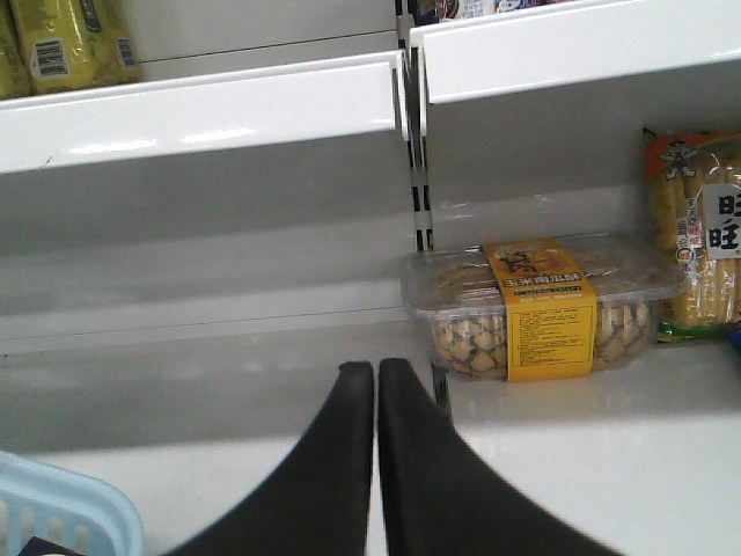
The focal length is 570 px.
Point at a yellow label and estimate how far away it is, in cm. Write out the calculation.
Position in the image: (538, 306)
Edges: (506, 315), (596, 300)
Size in pixels = sqrt((596 - 506)**2 + (315 - 300)**2) = 91 px
Real size ~ 7.2 cm
Distance = focal length * real size / size in pixels = 570 * 7.2 / 91 = 45.1 cm
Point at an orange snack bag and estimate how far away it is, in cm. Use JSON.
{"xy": [695, 248], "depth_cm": 52.9}
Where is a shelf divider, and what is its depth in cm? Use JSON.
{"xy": [417, 174], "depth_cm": 59.9}
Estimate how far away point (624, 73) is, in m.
0.221
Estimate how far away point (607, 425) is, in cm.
44.4
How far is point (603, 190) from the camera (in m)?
0.591
